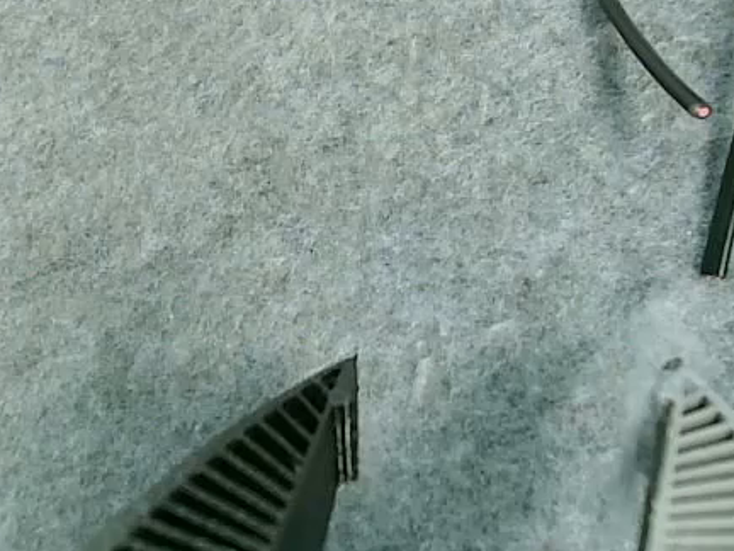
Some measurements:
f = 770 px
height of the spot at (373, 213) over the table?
It's 0.0 inches up.
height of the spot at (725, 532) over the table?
It's 2.4 inches up.
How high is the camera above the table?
It's 6.4 inches up.
